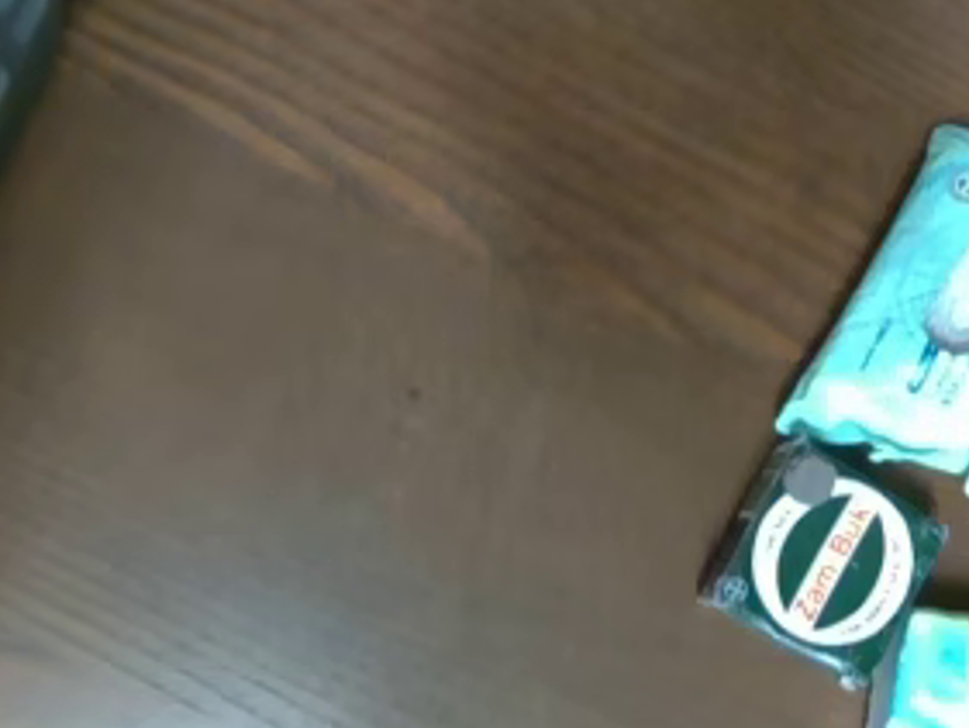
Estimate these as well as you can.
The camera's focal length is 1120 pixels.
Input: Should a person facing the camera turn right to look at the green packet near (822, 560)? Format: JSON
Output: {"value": "no"}
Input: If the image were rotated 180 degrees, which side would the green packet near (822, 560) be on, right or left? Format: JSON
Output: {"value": "left"}
